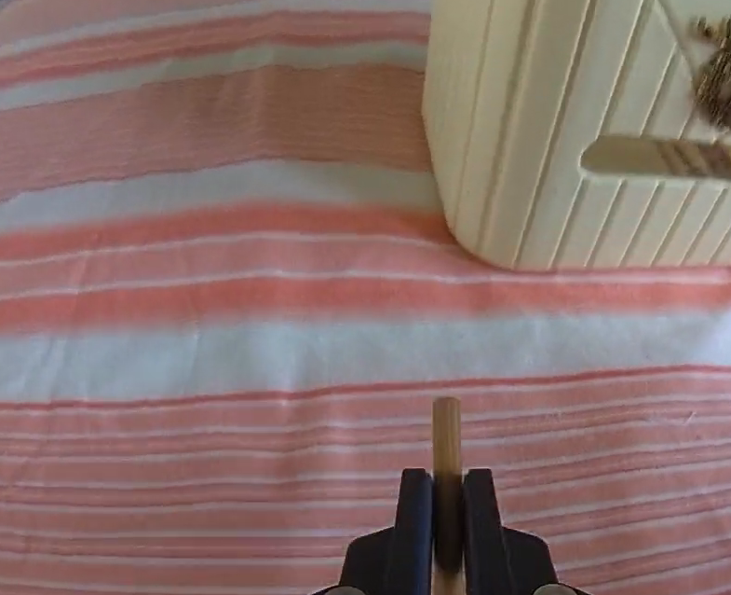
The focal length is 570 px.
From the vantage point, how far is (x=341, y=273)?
0.691 ft

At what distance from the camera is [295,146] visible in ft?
0.831

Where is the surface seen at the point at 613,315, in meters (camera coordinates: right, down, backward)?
(0.092, 0.006, -0.201)

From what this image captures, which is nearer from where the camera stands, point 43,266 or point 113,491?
point 113,491

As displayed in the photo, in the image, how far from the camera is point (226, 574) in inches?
5.76

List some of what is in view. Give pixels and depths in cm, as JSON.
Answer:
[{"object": "cream ribbed utensil holder", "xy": [633, 116], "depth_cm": 15.7}, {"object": "pink-striped tablecloth", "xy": [121, 377], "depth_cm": 18.5}]

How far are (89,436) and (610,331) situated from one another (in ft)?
0.609

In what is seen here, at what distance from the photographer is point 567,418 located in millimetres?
176

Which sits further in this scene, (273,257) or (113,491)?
(273,257)

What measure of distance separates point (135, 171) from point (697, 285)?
252 mm

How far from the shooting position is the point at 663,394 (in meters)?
0.180

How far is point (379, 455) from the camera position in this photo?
16.9cm

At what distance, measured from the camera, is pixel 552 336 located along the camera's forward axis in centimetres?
19.5

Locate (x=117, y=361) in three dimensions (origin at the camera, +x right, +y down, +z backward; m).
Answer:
(-0.087, 0.021, -0.188)

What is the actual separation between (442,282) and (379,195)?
5.1cm

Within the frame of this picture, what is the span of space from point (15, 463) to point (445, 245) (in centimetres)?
17.7

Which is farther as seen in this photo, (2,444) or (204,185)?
(204,185)

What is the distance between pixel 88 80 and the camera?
303 mm
